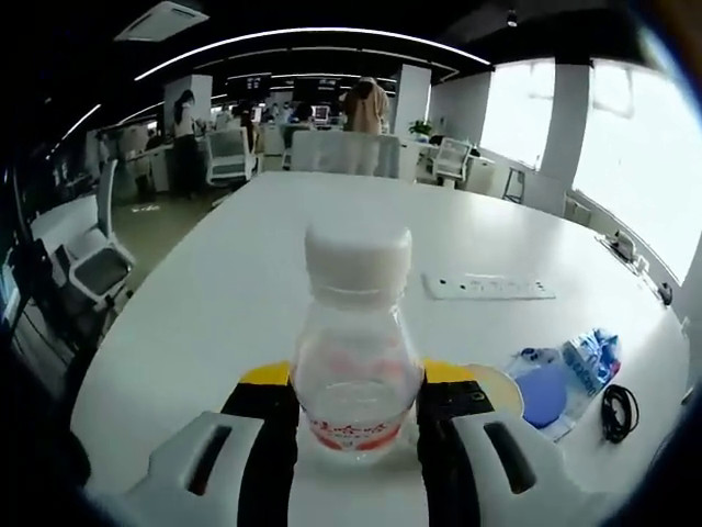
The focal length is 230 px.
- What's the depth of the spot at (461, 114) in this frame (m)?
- ~3.86 m
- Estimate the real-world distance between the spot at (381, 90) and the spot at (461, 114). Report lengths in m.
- ~3.02 m
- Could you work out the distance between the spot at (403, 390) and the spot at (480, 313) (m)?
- ~0.26 m
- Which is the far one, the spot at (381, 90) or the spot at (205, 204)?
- the spot at (205, 204)
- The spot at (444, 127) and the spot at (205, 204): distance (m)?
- ~5.12 m
